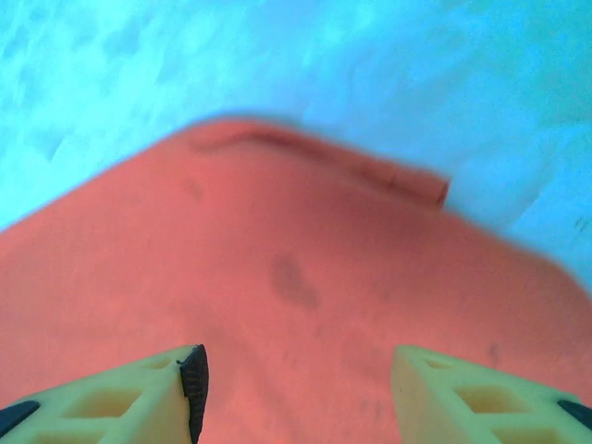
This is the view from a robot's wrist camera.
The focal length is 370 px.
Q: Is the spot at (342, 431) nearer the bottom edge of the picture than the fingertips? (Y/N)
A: Y
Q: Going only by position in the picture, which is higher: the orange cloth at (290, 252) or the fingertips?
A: the orange cloth at (290, 252)
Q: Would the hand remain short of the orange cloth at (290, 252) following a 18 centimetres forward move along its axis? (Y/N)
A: N
